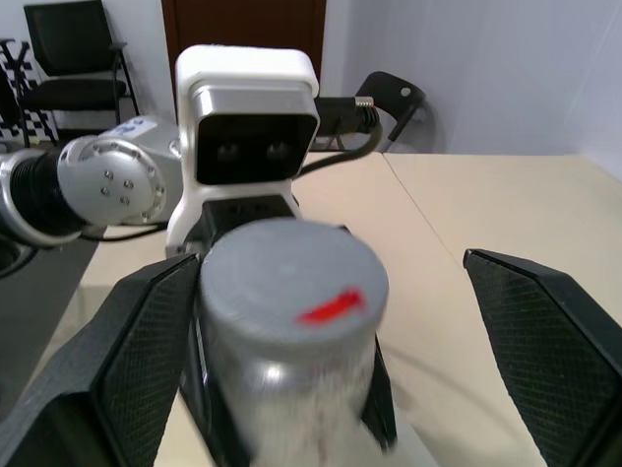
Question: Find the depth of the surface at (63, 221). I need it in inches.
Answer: 9.3 in

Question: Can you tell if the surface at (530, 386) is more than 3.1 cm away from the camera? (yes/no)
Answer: yes

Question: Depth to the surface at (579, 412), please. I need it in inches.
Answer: 2.5 in

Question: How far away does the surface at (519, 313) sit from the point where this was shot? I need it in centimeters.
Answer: 7.9 cm

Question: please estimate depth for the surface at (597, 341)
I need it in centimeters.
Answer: 6.1 cm

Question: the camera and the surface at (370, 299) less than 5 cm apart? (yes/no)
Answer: no

